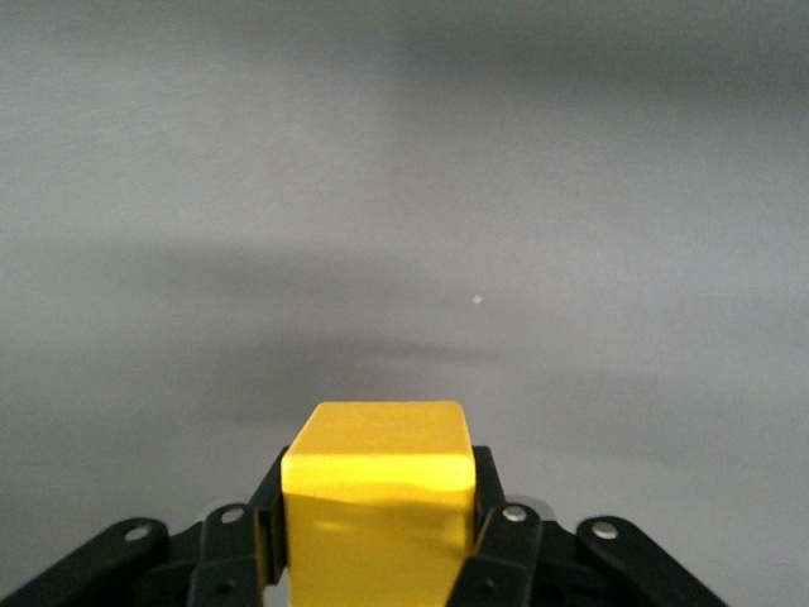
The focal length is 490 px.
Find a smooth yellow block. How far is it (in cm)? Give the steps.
Position in the image: (377, 474)
Edge pixels: (285, 504), (473, 504)
Apparent span = 473 - 285 = 188 px
Physical span ≈ 4.6 cm
Depth = focal length * physical span / apparent span = 490 * 4.6 / 188 = 12.0 cm
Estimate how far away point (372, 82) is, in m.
0.27
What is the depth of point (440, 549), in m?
0.12
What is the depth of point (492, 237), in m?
0.28
